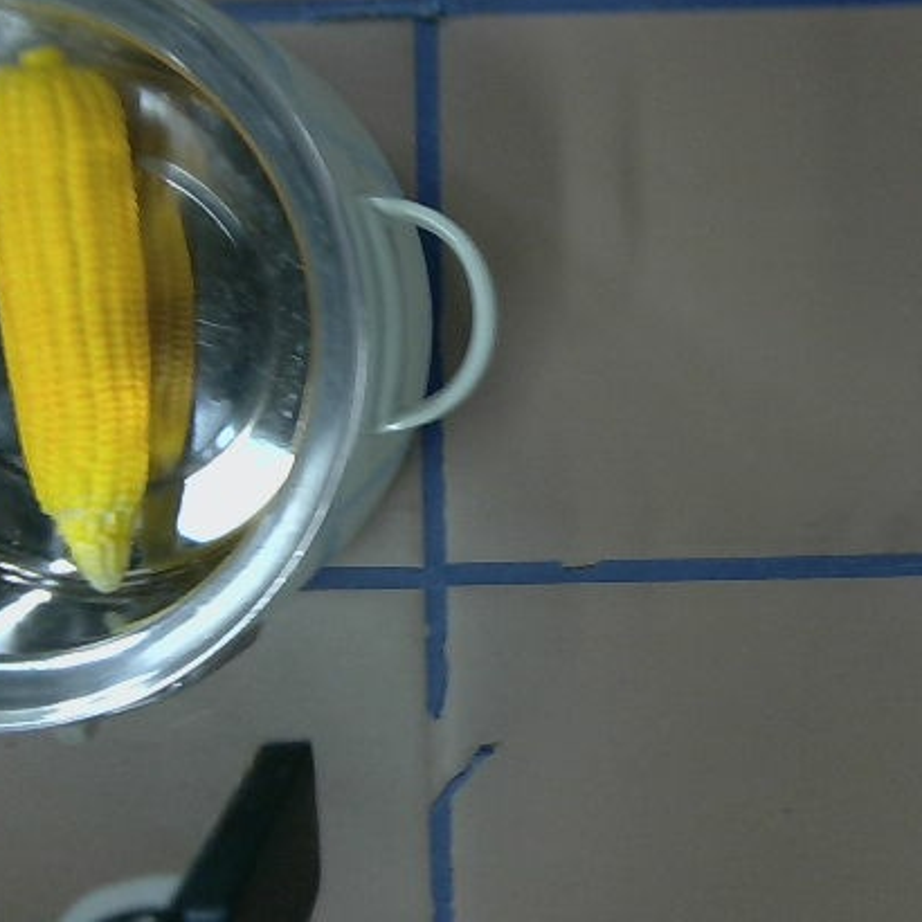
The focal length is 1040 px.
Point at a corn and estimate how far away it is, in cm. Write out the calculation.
Position in the image: (52, 140)
Edges: (41, 51), (106, 589)
Apparent size = √((106 − 41)² + (589 − 51)²) = 542 px
Real size ≈ 18.7 cm
Depth = focal length × real size / apparent size = 1040 × 18.7 / 542 = 35.9 cm
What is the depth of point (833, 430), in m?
0.44
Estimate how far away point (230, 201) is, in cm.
39.4
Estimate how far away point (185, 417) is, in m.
0.40
